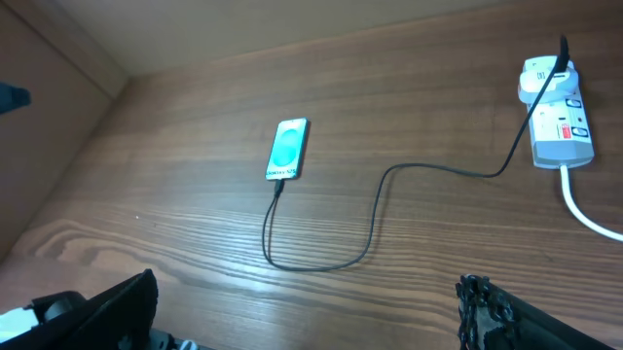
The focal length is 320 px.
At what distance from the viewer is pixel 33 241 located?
0.79m

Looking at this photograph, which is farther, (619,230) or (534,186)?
(534,186)

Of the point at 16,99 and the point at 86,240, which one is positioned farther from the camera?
the point at 86,240

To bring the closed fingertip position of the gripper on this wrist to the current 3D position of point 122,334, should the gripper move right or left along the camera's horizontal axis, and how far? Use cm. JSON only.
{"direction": "left", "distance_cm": 4.7}

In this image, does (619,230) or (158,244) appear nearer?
(619,230)

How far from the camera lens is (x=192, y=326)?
20.04 inches

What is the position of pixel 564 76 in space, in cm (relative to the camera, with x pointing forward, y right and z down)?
(45.0, 36.8, -14.1)

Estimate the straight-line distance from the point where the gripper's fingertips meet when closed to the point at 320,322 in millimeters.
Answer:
389

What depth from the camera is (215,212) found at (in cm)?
62.4

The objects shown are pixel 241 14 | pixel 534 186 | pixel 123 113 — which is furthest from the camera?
pixel 123 113

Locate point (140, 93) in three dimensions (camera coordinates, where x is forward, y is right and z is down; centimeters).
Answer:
(101.4, -54.2, -26.0)

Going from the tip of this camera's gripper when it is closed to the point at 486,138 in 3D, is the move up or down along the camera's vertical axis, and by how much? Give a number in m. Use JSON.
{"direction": "up", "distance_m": 0.092}

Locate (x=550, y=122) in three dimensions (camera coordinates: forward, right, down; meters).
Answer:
(0.453, 0.351, -0.076)

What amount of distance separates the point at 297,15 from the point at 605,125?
651mm

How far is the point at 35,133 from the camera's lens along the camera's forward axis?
86.0cm

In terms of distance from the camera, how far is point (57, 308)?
41.2 cm

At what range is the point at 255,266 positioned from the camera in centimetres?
52.6

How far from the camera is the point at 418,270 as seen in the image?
43.3cm

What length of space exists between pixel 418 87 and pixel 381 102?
0.248 feet

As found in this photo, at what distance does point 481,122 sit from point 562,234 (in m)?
0.21

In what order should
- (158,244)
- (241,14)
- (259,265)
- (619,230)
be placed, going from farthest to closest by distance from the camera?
(241,14) → (158,244) → (259,265) → (619,230)

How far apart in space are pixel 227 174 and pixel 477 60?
54.3 centimetres

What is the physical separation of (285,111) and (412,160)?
31.4 cm

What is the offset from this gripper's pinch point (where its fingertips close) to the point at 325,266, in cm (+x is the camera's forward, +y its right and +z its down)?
(38.8, 2.7, 10.7)

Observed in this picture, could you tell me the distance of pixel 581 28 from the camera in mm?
550

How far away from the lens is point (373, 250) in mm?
471

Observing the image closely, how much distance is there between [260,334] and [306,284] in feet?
0.32
